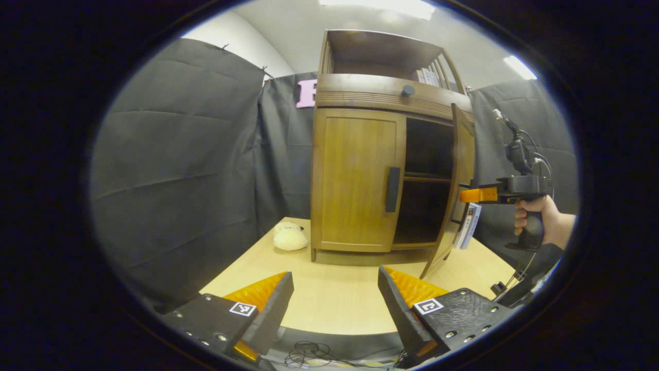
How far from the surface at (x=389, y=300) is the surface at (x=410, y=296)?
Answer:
0.7 inches.
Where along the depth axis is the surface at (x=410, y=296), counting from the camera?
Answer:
3.0 inches.
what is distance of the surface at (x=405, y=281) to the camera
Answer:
3.7 inches.
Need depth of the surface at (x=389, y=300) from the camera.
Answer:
3.4 inches.
